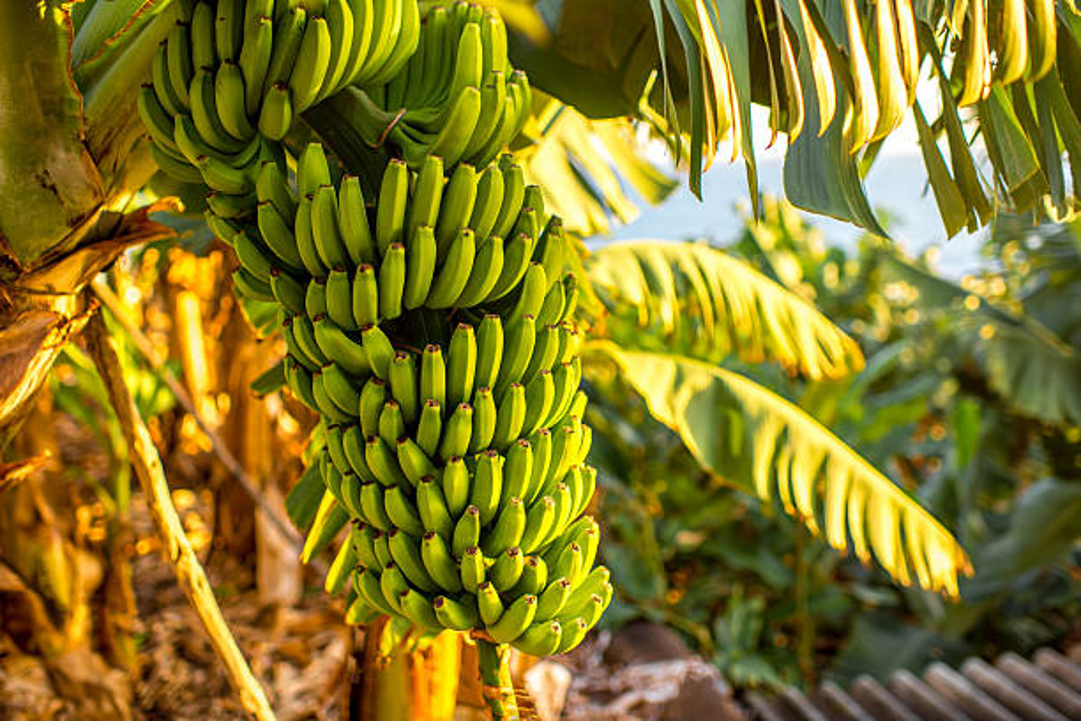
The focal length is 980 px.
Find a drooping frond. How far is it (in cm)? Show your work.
Location: (795, 467)
Edge pixels: (604, 343), (958, 573)
Size in the image = √((958 − 604)² + (573 − 343)²) = 422 px
Physical size ≈ 110.9 cm
Distance = focal length × physical size / size in the image = 980 × 110.9 / 422 = 257.5 cm
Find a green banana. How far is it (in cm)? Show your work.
Location: (311, 64)
Edge pixels: (299, 112), (320, 18)
Size in the image = √((320 − 299)² + (112 − 18)²) = 96 px
Physical size ≈ 13.9 cm
Distance = focal length × physical size / size in the image = 980 × 13.9 / 96 = 141.9 cm
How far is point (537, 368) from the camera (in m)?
1.519
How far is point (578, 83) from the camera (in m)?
1.836
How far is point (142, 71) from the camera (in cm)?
157.0
